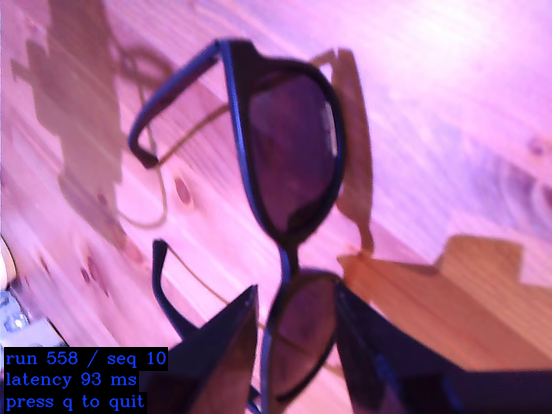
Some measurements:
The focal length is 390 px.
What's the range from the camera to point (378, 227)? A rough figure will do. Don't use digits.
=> Fifteen centimetres
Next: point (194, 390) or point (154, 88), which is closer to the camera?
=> Point (194, 390)
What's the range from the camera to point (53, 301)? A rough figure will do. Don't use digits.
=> Forty-six centimetres
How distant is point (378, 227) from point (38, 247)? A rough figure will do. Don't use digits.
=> Forty-one centimetres
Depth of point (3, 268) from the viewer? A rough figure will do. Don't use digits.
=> Fifty centimetres
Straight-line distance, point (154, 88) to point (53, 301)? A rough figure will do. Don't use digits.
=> Thirty-six centimetres
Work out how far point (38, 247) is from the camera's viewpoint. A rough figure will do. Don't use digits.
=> Forty-three centimetres
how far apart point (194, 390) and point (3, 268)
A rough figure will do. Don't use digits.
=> Fifty-five centimetres
